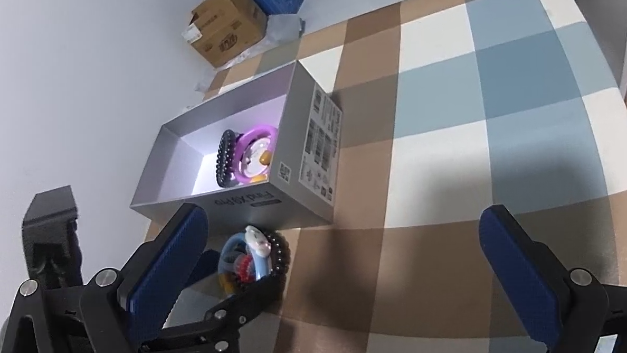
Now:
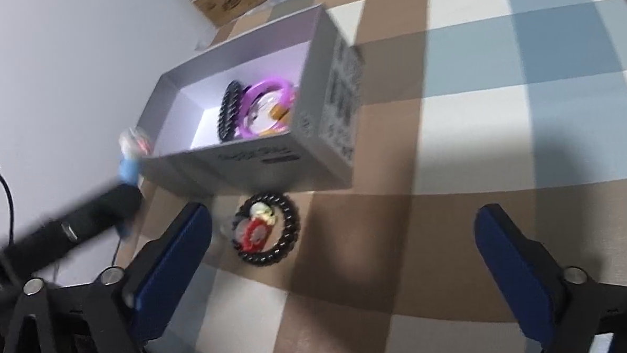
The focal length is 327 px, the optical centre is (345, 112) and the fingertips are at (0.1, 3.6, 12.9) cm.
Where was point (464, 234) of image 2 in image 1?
[434, 259]
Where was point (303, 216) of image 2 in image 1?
[292, 250]
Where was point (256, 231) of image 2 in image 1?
[251, 264]
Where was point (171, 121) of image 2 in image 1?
[173, 167]
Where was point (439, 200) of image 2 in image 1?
[409, 232]
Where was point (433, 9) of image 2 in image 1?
[403, 52]
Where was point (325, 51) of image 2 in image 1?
[302, 104]
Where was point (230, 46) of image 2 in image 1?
[221, 99]
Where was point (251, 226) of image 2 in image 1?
[247, 259]
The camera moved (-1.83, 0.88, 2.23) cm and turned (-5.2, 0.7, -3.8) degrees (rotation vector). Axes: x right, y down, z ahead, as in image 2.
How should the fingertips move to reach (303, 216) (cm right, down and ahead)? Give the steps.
Same point in image 1: (292, 250)
Lens distortion: too large to triangulate
Depth by eye ≈ 18.8 cm
Right of the camera ≈ -2.5 cm
Down from the camera ≈ 6.3 cm
Offset = (right, down, depth) - fingertips = (-2.5, 6.3, 18.8) - (0.1, 3.6, 12.9) = (-2.6, 2.7, 5.9) cm
Would closing now pinch that exact spot? no
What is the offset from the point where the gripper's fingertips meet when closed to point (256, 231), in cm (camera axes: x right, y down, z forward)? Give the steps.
Same point in image 1: (251, 264)
Lens distortion: too large to triangulate
Depth by eye ≈ 18.1 cm
Right of the camera ≈ -5.3 cm
Down from the camera ≈ 7.1 cm
Offset = (right, down, depth) - fingertips = (-5.3, 7.1, 18.1) - (0.1, 3.6, 12.9) = (-5.4, 3.5, 5.2) cm
Would closing now pinch that exact spot? no
